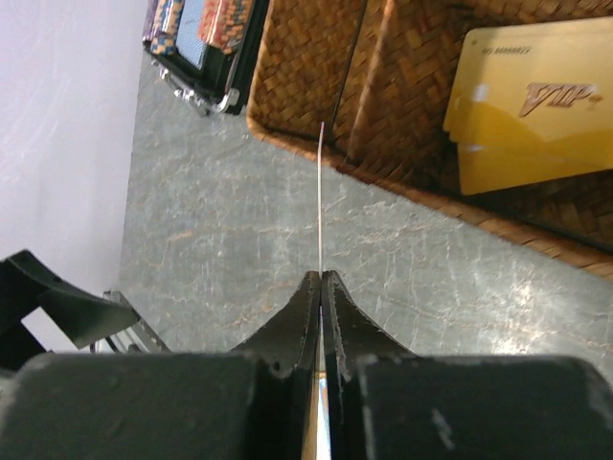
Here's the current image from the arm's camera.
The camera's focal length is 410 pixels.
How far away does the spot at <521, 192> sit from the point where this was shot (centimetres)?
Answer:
20.7 centimeters
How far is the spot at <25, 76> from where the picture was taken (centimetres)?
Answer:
68.7 centimeters
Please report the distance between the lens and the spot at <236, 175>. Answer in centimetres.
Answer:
44.4 centimeters
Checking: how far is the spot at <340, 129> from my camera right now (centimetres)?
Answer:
31.7 centimeters
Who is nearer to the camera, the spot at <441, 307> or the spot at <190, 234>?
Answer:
The spot at <441, 307>
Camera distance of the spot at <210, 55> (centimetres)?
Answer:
45.3 centimeters
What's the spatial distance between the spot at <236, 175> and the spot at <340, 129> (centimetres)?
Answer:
16.3 centimeters
